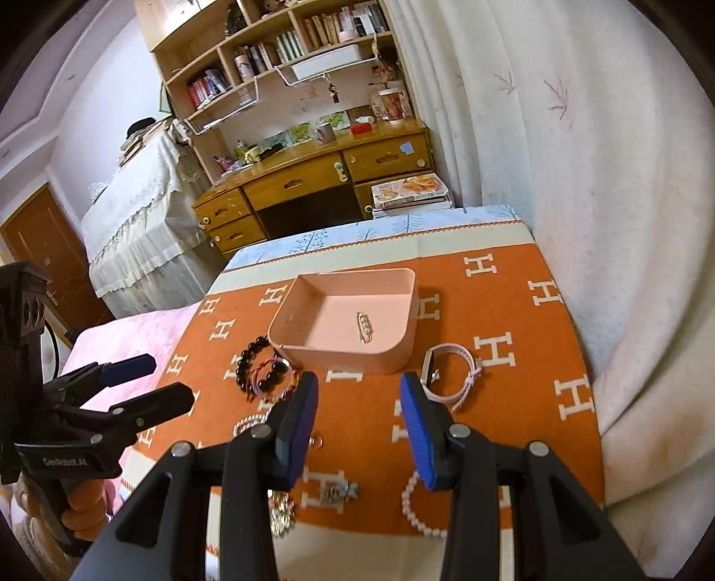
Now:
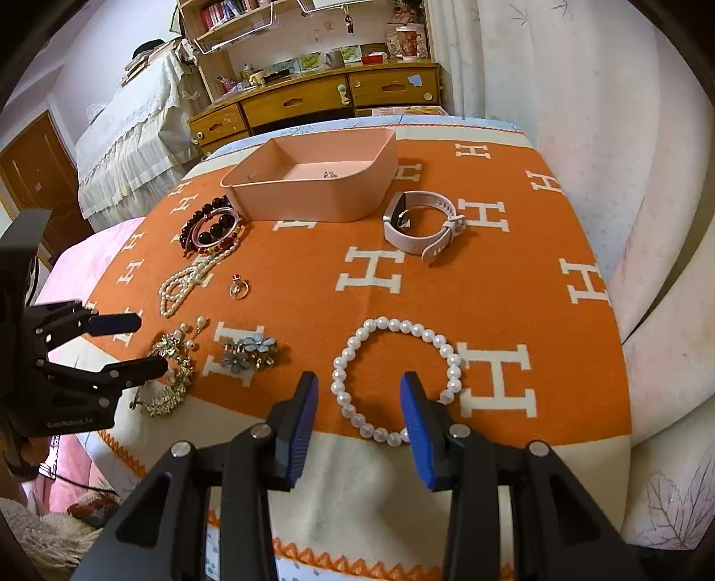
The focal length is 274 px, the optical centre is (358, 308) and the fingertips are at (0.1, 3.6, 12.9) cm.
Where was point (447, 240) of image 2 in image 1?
[469, 391]
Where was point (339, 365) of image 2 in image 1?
[405, 497]
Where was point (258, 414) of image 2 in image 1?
[353, 530]
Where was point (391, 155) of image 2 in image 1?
[415, 302]
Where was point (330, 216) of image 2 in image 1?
[374, 370]
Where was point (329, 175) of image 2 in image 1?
[362, 320]
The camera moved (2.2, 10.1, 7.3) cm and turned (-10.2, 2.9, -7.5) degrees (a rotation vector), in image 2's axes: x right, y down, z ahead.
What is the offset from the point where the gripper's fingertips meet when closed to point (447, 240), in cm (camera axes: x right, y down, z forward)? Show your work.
Match in image 1: (469, 391)
Lens distortion: too large to triangulate
Estimated depth: about 19.4 cm
Right of the camera: about 6.7 cm
Down from the camera: about -5.1 cm
Offset = (right, down, depth) - fingertips = (6.7, -5.1, 19.4) - (0.1, 3.6, 12.9) = (6.6, -8.7, 6.5) cm
Between the fingers? no
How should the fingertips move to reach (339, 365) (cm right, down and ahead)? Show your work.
Match in image 1: (405, 497)
Lens distortion: too large to triangulate
Estimated depth: about 15.5 cm
Right of the camera = (x - centre x) * depth / focal length = (339 - 358) * 15.5 / 274 = -1.1 cm
Down from the camera = (y - centre y) * depth / focal length = (365 - 308) * 15.5 / 274 = 3.2 cm
Offset = (right, down, depth) - fingertips = (-1.1, 3.2, 15.5) - (0.1, 3.6, 12.9) = (-1.2, -0.4, 2.6) cm
Between the fingers? no
